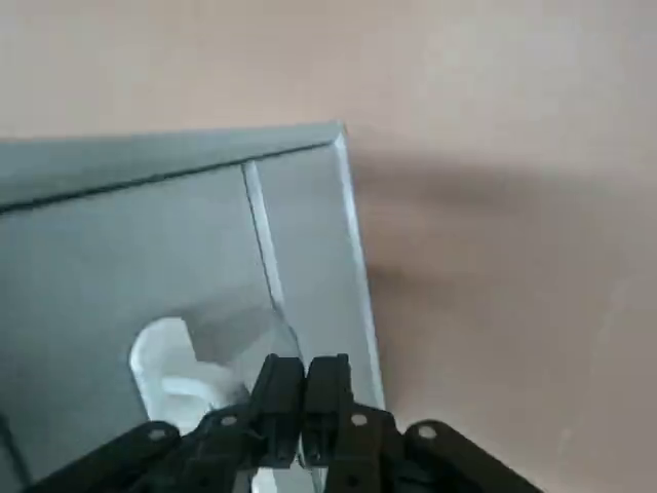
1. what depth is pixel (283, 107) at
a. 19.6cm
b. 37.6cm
b
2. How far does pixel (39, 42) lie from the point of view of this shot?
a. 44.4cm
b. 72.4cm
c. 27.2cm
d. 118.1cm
a
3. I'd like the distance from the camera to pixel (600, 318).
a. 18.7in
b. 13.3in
b
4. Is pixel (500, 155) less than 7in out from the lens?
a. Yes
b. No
b
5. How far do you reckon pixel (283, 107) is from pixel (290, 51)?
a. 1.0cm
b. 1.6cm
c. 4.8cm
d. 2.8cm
c
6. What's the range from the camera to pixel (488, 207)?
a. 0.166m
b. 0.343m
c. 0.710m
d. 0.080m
b
